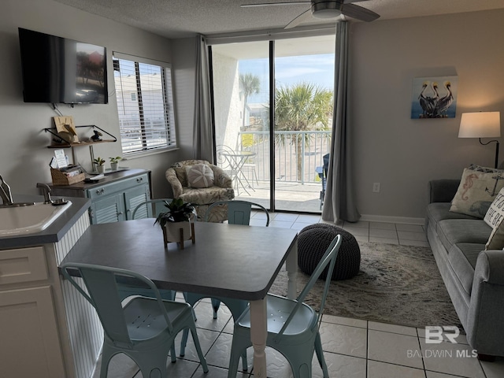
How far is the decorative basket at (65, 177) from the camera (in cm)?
308.6
